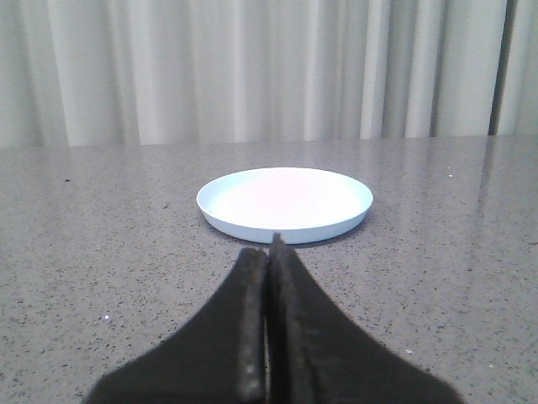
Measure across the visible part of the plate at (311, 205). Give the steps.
Actual size ≈ 17.5 cm
Opposite edges: (198, 205), (370, 205)
Apparent size = 370 − 198 = 172 px
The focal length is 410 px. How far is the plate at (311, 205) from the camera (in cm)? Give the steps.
Depth = focal length × actual size ÷ apparent size = 410 × 17.5 ÷ 172 = 41.7 cm
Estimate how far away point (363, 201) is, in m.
0.434
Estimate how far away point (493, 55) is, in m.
0.747
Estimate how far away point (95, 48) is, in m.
0.716
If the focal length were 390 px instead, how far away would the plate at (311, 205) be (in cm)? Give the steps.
Depth = focal length × actual size ÷ apparent size = 390 × 17.5 ÷ 172 = 39.7 cm
